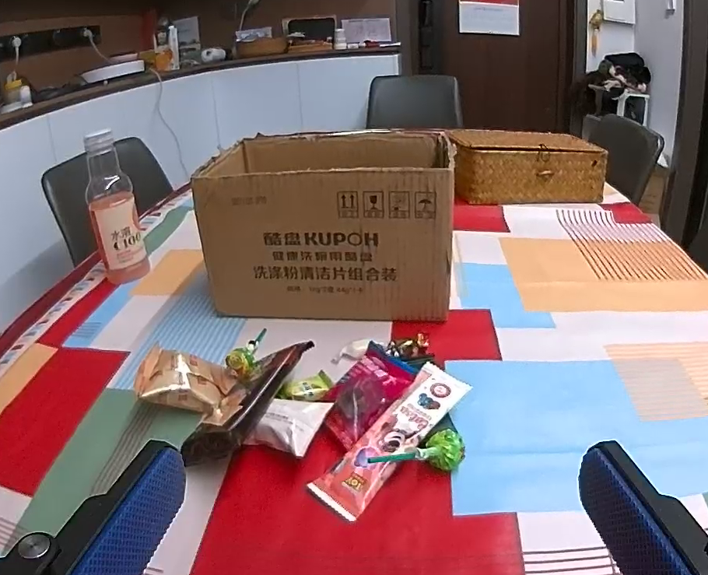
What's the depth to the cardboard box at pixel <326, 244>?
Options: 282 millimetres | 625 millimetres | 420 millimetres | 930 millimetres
420 millimetres
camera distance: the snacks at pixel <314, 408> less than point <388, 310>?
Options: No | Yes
Yes
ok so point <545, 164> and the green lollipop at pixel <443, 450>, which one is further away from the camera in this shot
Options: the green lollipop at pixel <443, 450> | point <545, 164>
point <545, 164>
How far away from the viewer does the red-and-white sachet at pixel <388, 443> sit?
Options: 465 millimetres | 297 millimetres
297 millimetres
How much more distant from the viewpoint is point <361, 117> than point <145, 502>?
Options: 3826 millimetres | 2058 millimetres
2058 millimetres
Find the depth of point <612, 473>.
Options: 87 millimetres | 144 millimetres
87 millimetres
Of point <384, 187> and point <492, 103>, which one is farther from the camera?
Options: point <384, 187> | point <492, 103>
point <492, 103>
